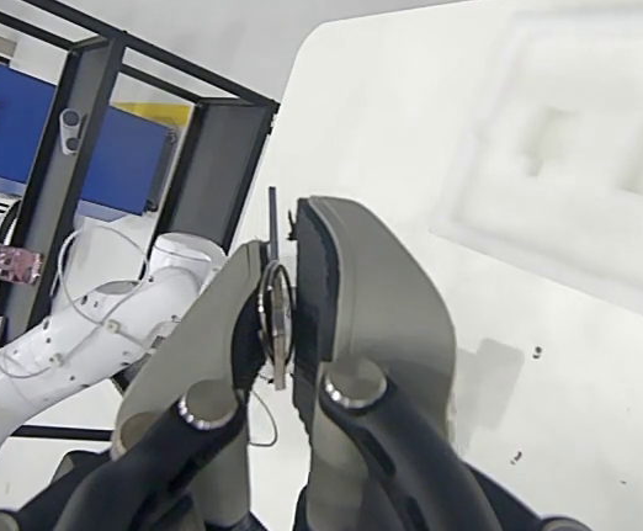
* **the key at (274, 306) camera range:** 11.2 centimetres
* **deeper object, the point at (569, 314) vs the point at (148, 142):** the point at (148, 142)
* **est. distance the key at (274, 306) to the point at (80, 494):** 4.8 centimetres
